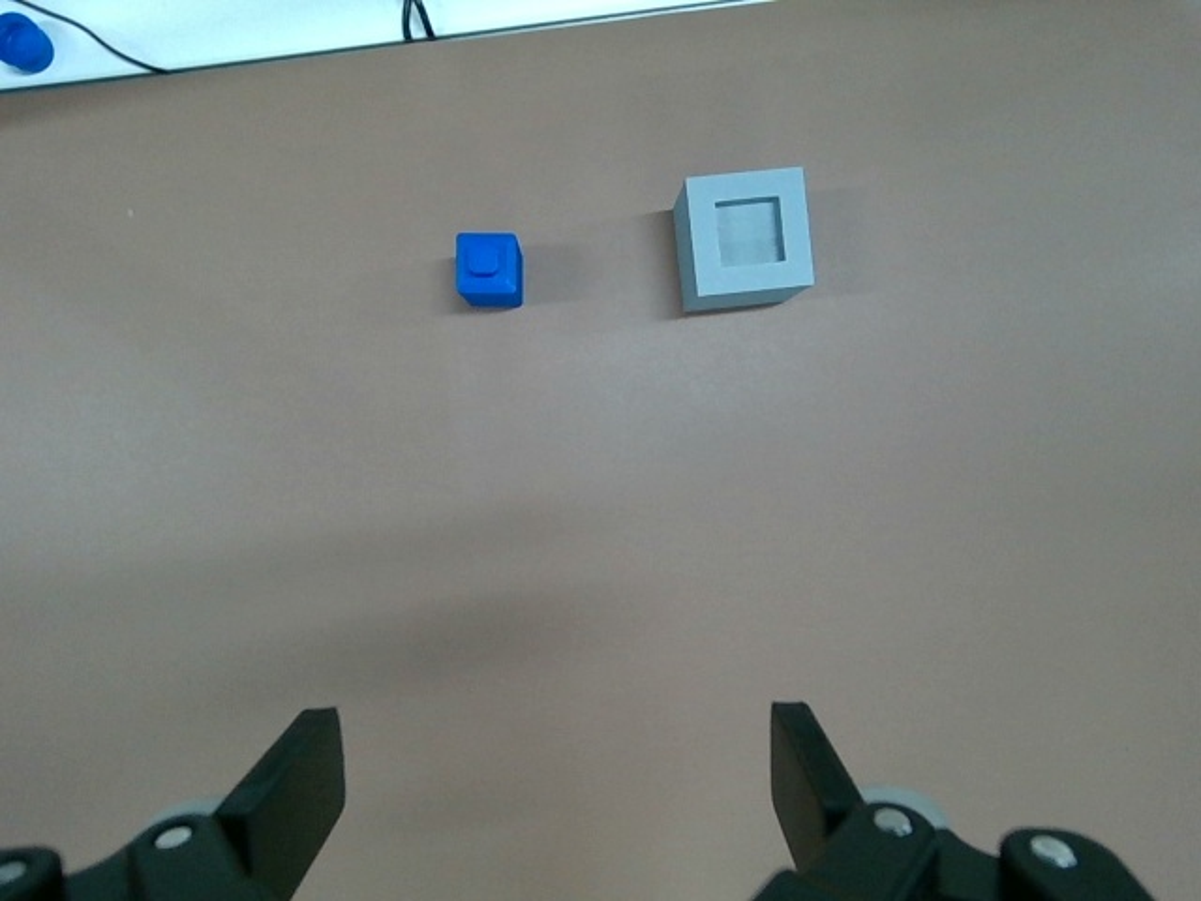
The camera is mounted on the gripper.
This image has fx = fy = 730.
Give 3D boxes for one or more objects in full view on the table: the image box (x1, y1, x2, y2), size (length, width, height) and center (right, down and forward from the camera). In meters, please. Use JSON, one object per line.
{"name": "small blue cube", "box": [456, 233, 524, 308], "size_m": [0.049, 0.047, 0.066], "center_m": [-0.085, -0.140, 0.582]}

